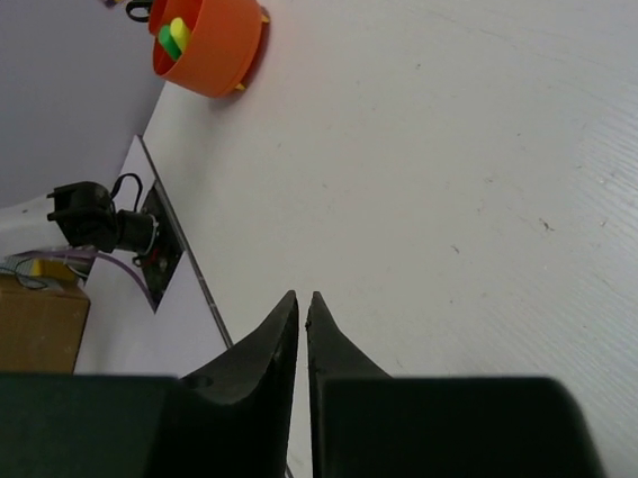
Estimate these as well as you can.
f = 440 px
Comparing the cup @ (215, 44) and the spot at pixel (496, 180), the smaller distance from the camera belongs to the spot at pixel (496, 180).
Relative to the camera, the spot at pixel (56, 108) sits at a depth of 0.82 m.
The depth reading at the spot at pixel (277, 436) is 0.07 m.
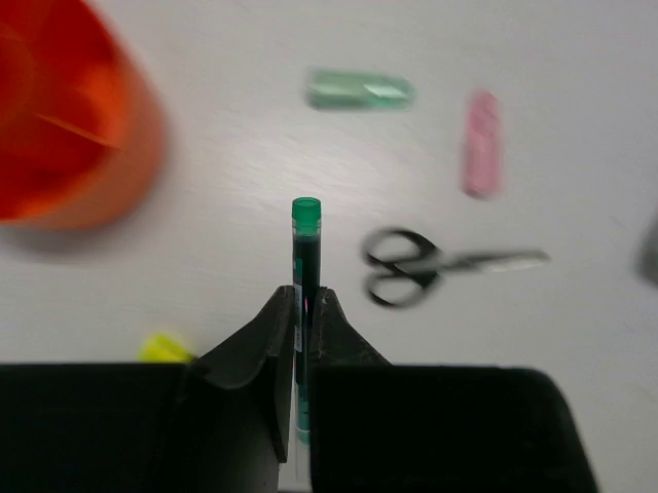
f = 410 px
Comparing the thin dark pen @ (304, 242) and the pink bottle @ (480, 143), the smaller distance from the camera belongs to the thin dark pen.
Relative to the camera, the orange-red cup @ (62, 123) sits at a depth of 0.24 m.
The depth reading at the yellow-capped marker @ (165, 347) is 0.31 m.
